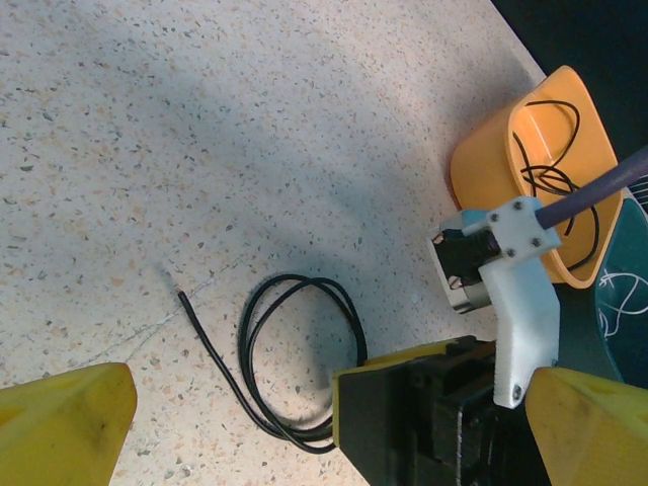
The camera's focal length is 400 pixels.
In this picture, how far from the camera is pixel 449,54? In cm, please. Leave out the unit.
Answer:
39.6
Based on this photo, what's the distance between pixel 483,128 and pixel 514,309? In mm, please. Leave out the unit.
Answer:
240
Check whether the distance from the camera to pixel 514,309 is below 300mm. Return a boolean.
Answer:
true
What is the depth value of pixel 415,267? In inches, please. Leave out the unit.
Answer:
11.8
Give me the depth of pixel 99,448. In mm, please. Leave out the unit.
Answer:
82
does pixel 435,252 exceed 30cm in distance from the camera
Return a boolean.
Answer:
false
